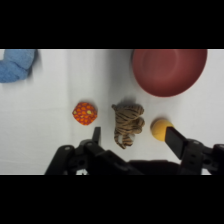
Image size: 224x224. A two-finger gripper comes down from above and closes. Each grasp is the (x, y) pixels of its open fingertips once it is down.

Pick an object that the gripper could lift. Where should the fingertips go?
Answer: [[74, 103], [98, 120]]

